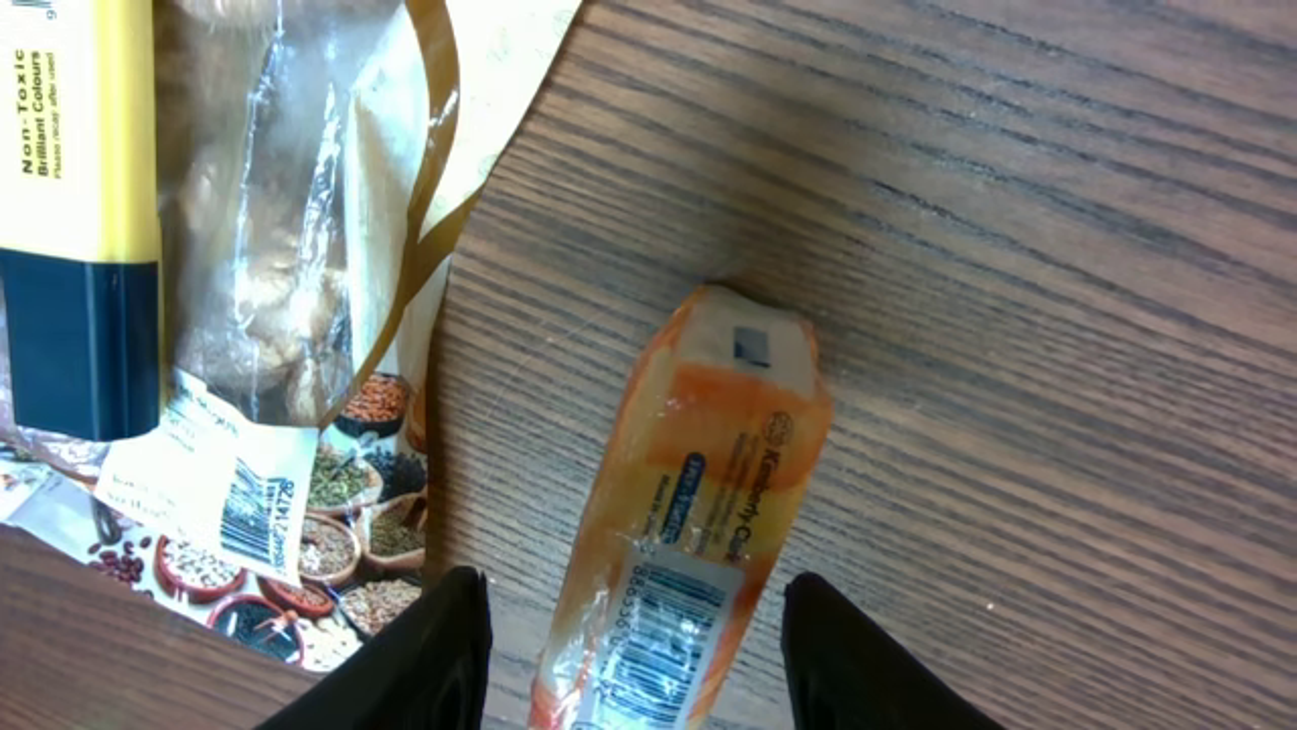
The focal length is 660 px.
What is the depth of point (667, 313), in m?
0.135
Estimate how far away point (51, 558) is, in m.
0.200
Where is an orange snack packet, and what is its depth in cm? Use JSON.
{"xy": [700, 509], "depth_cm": 8.6}
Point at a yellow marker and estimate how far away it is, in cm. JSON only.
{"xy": [82, 185], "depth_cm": 11.2}
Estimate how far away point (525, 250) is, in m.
0.138
